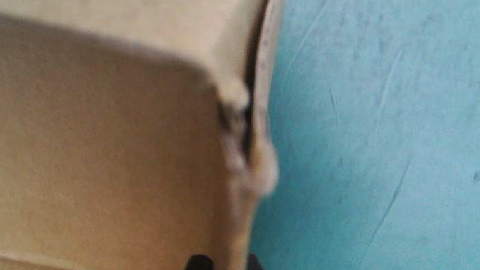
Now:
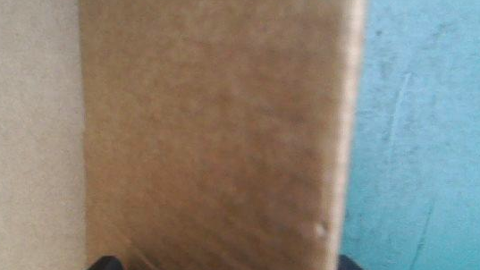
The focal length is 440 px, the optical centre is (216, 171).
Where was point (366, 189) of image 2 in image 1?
[357, 142]
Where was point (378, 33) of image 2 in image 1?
[379, 17]
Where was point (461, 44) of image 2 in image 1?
[444, 32]
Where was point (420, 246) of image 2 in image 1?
[396, 194]
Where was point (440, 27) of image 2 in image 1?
[428, 17]
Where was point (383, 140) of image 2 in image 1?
[375, 103]
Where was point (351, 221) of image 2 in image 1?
[342, 166]
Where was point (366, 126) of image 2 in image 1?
[362, 90]
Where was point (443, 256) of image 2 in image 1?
[415, 204]
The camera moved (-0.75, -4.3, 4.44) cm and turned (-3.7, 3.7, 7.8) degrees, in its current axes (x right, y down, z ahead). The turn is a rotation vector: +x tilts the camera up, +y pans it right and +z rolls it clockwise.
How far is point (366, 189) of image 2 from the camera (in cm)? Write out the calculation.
In image 1: (357, 142)
Lens distortion: small
With the camera's turn undone = (357, 142) rotated by (3.7, -3.7, -7.8) degrees = (320, 97)
Disparity in y = 97 - 189 = -92 px
Pixels from centre = 97 - 171 = -74 px
Depth = (focal length · move down - pixels from centre · move ahead) / disparity = (440 · (-4.3) - (-74) · 4.44) / (-92) = (-1892 - (-328.56)) / (-92) = -1563.44 / (-92) = 17.0 cm
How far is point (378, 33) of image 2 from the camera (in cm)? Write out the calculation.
In image 1: (379, 17)
Lens distortion: small
With the camera's turn undone = (379, 17) rotated by (3.7, -3.7, -7.8) degrees = (327, -31)
Disparity in y = -31 - 33 = -64 px
Pixels from centre = -31 - 171 = -202 px
Depth = (focal length · move down - pixels from centre · move ahead) / disparity = (440 · (-4.3) - (-202) · 4.44) / (-64) = (-1892 - (-896.88)) / (-64) = -995.12 / (-64) = 15.5 cm
